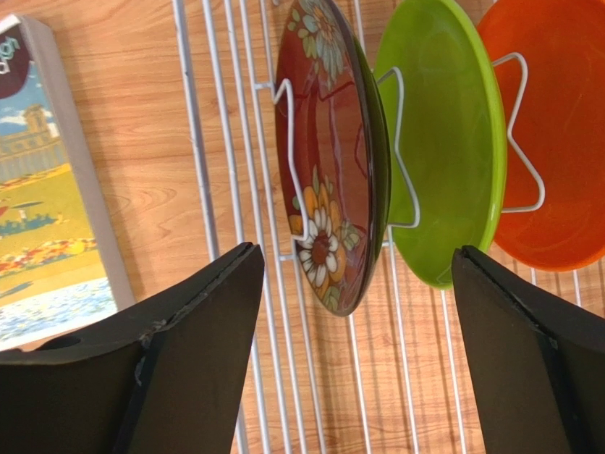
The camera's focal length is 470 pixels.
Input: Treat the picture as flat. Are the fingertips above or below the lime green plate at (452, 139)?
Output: below
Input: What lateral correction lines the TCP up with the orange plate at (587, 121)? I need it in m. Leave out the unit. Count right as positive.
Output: 0.107
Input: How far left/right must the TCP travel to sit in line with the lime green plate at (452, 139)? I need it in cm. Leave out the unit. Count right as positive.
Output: 4.3
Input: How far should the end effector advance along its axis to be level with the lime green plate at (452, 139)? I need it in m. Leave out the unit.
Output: 0.067
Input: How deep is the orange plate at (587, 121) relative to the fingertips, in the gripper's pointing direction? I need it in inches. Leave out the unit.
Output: 3.1
